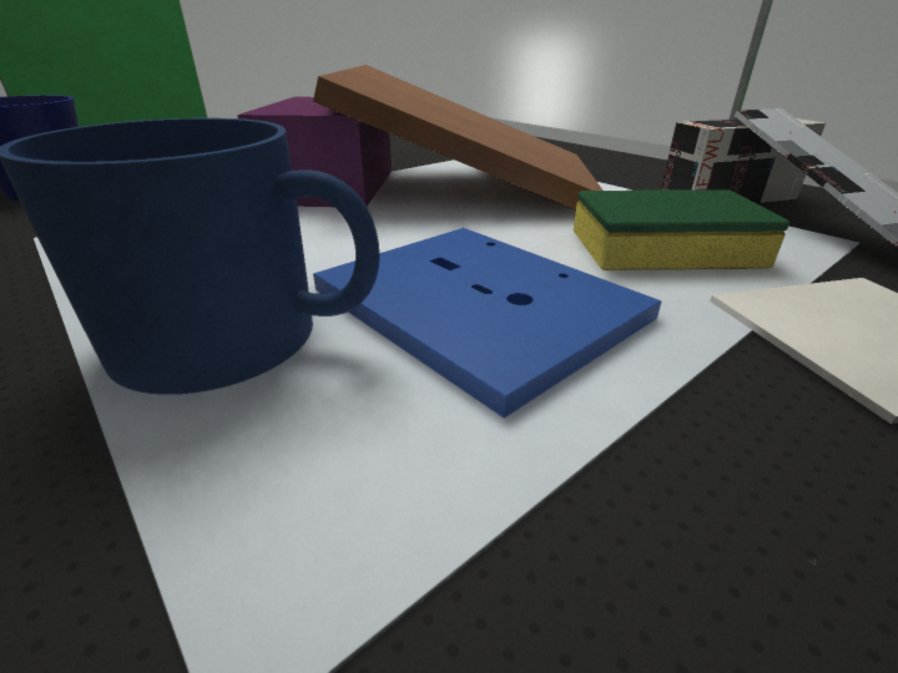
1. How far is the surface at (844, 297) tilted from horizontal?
About 0°
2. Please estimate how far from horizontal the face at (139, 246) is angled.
About 89°
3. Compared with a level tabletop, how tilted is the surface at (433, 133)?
About 90°
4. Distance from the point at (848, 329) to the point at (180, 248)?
About 292 mm
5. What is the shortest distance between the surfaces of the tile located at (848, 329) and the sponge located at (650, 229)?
About 28 mm
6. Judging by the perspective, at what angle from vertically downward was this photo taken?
About 58°
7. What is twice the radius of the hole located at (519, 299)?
About 13 mm
